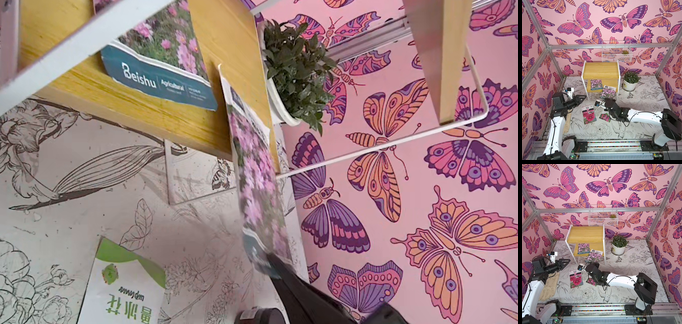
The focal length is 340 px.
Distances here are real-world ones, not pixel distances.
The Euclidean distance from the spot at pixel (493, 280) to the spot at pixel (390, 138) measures 350 mm.
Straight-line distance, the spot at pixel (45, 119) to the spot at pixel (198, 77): 174 mm.
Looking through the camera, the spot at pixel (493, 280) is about 716 mm away.
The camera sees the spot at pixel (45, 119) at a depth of 321 mm.
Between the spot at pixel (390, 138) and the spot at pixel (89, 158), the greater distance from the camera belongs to the spot at pixel (390, 138).
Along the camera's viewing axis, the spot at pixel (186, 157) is 512 mm out.
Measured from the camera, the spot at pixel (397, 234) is 810 mm away.
